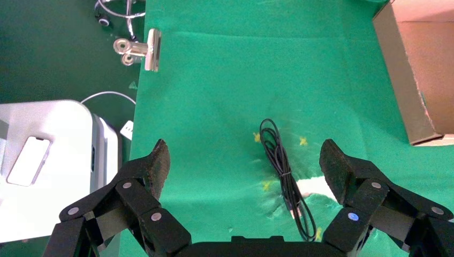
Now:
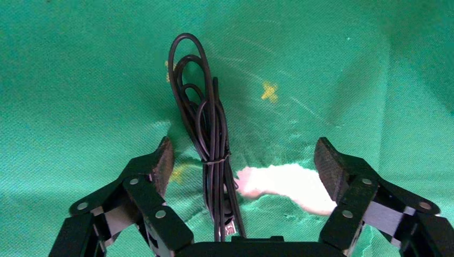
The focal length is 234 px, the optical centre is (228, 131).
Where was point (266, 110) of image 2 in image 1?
[303, 150]
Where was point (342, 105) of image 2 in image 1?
[341, 143]
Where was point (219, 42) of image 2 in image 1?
[275, 122]
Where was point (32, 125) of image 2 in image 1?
[198, 167]
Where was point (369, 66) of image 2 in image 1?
[349, 123]
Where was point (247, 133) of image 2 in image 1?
[296, 162]
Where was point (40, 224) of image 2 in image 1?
[202, 217]
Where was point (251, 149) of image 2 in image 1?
[300, 169]
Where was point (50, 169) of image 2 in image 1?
[206, 188]
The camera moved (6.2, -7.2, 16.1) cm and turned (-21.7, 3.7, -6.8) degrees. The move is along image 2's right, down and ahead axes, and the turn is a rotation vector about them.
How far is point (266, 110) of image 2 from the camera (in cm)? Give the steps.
In image 1: (303, 150)
Lens distortion: small
Corrected for the turn = (303, 150) rotated by (21.7, -3.7, 6.8) degrees = (291, 68)
Parallax in y = 68 - 110 = -42 px
Pixels from centre = 68 - 131 = -63 px
Depth = (focal length * move down - pixels from centre * move ahead) / parallax = (234 * (-7.2) - (-63) * 16.1) / (-42) = (-1684.8 - (-1014.3)) / (-42) = -670.5 / (-42) = 16.0 cm
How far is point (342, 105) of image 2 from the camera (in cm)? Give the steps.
In image 1: (341, 143)
Lens distortion: small
Corrected for the turn = (341, 143) rotated by (21.7, -3.7, 6.8) degrees = (330, 66)
Parallax in y = 66 - 105 = -39 px
Pixels from centre = 66 - 131 = -65 px
Depth = (focal length * move down - pixels from centre * move ahead) / parallax = (234 * (-7.2) - (-65) * 16.1) / (-39) = (-1684.8 - (-1046.5)) / (-39) = -638.3 / (-39) = 16.4 cm
